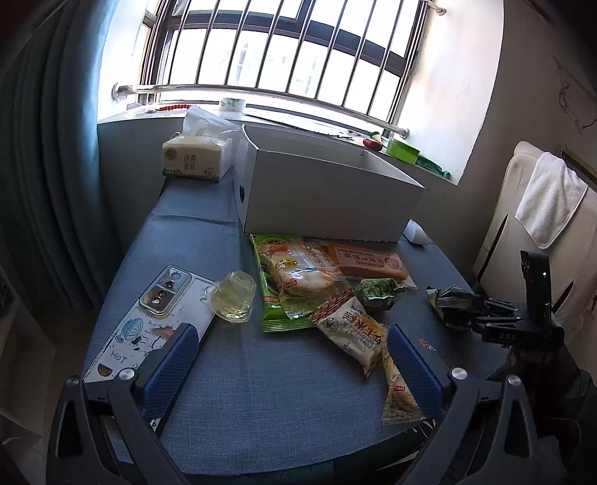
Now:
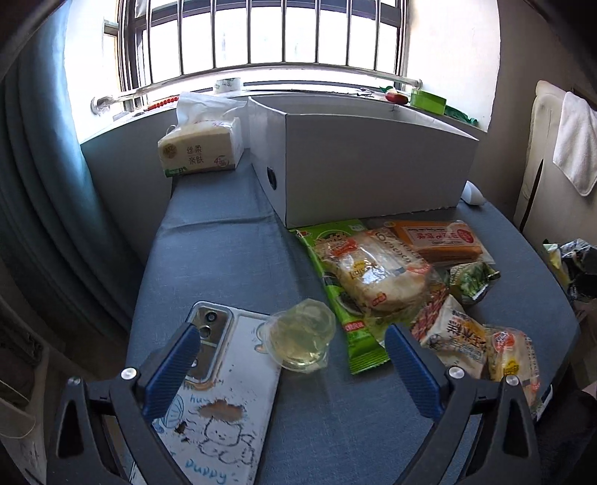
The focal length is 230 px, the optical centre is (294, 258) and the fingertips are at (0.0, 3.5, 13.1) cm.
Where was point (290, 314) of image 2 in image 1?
[226, 279]
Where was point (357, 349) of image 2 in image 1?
[269, 314]
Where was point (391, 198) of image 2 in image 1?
[332, 224]
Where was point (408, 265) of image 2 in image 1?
[321, 268]
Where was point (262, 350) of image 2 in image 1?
[205, 302]
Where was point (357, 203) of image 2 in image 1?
[302, 223]
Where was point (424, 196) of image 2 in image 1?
[364, 228]
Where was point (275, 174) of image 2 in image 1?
[244, 191]
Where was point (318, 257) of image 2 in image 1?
[258, 253]
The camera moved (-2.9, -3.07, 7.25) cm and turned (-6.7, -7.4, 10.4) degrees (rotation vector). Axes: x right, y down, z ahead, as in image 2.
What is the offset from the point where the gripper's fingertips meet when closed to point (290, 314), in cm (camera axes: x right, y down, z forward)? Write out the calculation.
Same point in image 1: (226, 279)
Lens distortion: small
Corrected for the turn = (226, 279) rotated by (6.7, 7.4, -10.4) degrees = (260, 261)
Shift in y = 261 − 314 = -53 px
Pixels from centre = 261 − 258 = 3 px
Depth = (focal length × move down − pixels from centre × move ahead) / shift = (230 × (-3.07) − 3 × 7.25) / (-53) = (-706.1 − 21.75) / (-53) = -727.85 / (-53) = 13.7 cm
Right of the camera = (x − centre x) × depth / focal length = (290 − 294) × 13.7 / 230 = -0.2 cm
Down from the camera = (y − centre y) × depth / focal length = (314 − 258) × 13.7 / 230 = 3.3 cm
Offset = (right, down, depth) − fingertips = (-0.2, 3.3, 13.7) − (0.0, 3.5, 13.1) = (-0.2, -0.2, 0.6) cm
Is that point where the fingertips would close? maybe
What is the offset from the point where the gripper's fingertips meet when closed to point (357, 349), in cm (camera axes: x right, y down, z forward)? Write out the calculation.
Same point in image 1: (269, 314)
Lens distortion: too large to triangulate
Depth ≈ 13.6 cm
Right of the camera ≈ 4.0 cm
Down from the camera ≈ 5.8 cm
Offset = (right, down, depth) − fingertips = (4.0, 5.8, 13.6) − (0.0, 3.5, 13.1) = (4.0, 2.3, 0.5) cm
Is that point where the fingertips would close? no
